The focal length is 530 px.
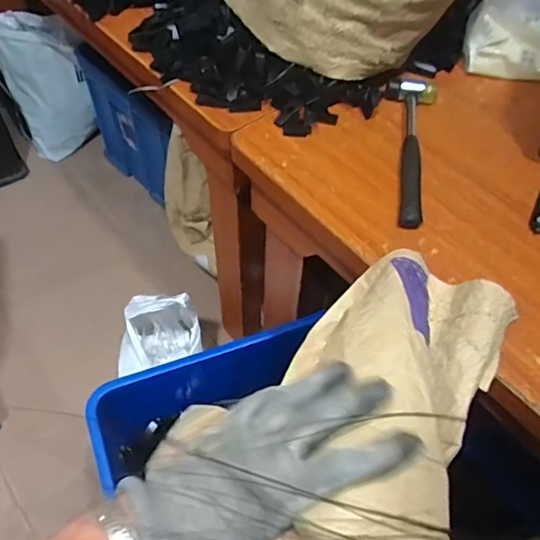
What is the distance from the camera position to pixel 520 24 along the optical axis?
0.70 meters

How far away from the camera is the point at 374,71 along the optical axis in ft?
2.24

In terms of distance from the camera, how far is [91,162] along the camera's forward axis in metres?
1.53

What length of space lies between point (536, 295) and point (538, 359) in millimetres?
76

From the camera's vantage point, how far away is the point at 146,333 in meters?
1.04

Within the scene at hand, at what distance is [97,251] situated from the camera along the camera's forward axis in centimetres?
132.4

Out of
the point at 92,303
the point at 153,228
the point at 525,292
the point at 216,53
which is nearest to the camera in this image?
the point at 525,292

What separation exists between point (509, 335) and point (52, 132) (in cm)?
138.4

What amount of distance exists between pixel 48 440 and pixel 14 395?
0.12m

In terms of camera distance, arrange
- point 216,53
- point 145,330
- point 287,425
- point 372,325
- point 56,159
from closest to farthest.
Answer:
point 287,425 → point 372,325 → point 216,53 → point 145,330 → point 56,159

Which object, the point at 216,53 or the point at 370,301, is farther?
the point at 216,53

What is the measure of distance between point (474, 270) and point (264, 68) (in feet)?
1.18

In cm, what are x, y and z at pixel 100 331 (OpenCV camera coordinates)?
(-37.8, 13.8, 114.9)

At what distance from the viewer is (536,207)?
1.920 ft

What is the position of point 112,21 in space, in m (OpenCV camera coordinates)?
(-0.236, -0.366, 0.825)

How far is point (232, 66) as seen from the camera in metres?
0.70

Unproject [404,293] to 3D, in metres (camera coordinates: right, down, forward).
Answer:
(0.108, 0.020, 0.430)

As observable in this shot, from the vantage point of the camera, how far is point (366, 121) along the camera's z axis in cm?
68.2

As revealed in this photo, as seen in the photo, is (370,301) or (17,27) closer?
(370,301)

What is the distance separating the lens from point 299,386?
0.34 meters

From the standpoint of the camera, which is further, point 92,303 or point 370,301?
point 92,303

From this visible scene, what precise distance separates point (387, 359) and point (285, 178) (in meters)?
0.30

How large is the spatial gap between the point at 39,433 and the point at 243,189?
665mm
